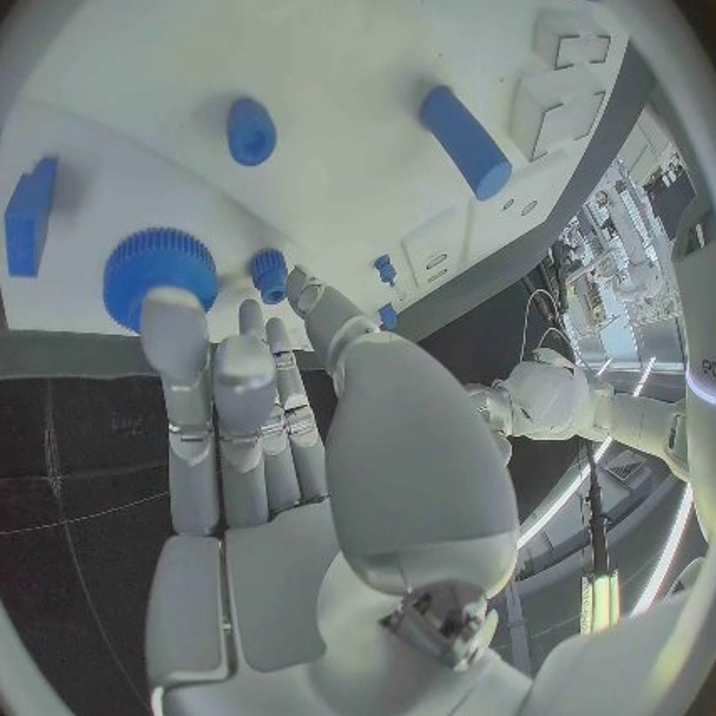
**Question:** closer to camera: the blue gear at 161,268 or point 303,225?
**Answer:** That's the blue gear at 161,268.

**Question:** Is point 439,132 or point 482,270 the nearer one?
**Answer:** Pretty sure it's point 439,132.

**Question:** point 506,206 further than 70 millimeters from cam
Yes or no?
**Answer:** Yes.

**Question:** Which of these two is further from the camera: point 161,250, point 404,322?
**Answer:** I think point 404,322.

